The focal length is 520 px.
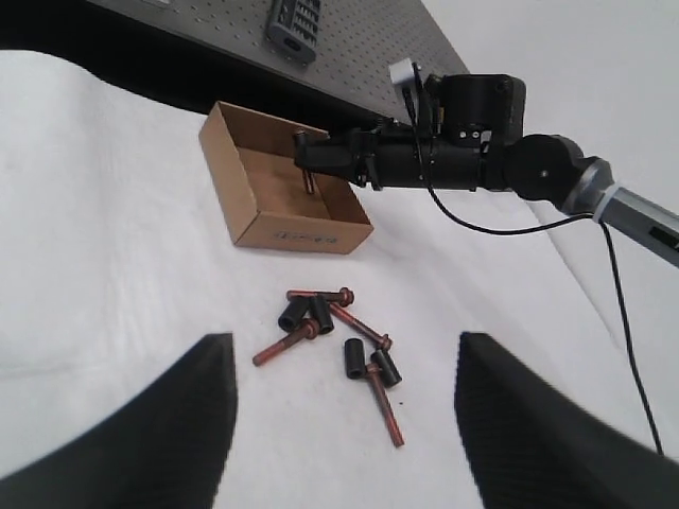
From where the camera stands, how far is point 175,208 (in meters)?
0.50

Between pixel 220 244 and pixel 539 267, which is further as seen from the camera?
pixel 539 267

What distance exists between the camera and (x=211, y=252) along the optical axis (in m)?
0.49

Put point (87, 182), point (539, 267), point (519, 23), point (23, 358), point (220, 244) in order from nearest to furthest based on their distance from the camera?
point (23, 358) → point (87, 182) → point (220, 244) → point (539, 267) → point (519, 23)

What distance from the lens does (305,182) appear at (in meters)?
0.63

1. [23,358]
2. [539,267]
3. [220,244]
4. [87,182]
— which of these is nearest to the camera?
[23,358]

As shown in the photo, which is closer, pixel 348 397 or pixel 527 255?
pixel 348 397

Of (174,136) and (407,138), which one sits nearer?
(407,138)

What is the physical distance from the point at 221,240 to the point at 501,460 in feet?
1.44

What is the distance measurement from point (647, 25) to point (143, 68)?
82.1 centimetres

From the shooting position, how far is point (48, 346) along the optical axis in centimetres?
35.5

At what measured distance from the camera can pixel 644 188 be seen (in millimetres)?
885

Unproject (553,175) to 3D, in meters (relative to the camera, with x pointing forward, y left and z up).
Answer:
(0.446, -0.180, 0.048)

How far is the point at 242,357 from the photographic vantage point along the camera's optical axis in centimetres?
43.9

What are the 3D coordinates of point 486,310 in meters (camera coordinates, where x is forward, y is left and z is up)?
(0.714, -0.199, -0.107)

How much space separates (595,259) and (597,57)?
1.210 feet

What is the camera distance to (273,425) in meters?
0.42

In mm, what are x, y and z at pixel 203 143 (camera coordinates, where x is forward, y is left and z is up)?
(568, 148, 95)

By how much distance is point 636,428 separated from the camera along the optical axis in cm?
75.2

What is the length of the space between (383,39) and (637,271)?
603 millimetres

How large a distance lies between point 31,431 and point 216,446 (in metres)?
0.28

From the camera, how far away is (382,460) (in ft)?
1.50

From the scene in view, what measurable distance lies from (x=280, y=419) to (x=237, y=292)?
4.72 inches
